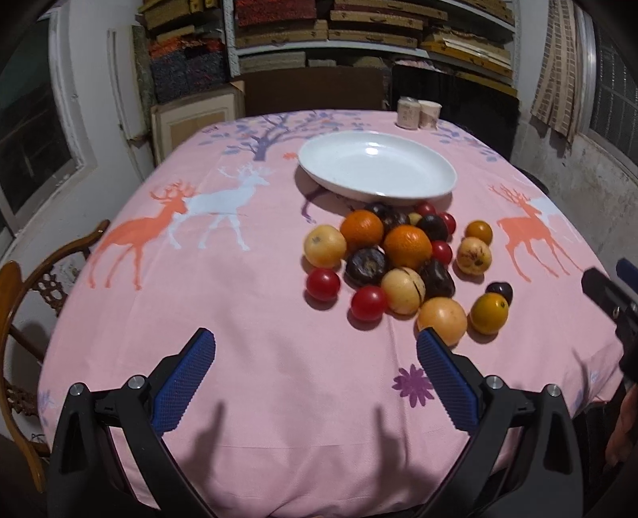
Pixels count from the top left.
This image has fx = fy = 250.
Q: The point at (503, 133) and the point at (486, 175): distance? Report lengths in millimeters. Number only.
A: 1439
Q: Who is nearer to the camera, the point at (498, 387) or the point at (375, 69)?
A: point at (498, 387)
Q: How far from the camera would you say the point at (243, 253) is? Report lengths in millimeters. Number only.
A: 257
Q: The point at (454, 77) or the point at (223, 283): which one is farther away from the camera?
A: point at (454, 77)
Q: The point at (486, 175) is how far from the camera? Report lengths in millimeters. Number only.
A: 407
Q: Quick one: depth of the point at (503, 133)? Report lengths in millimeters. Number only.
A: 1211
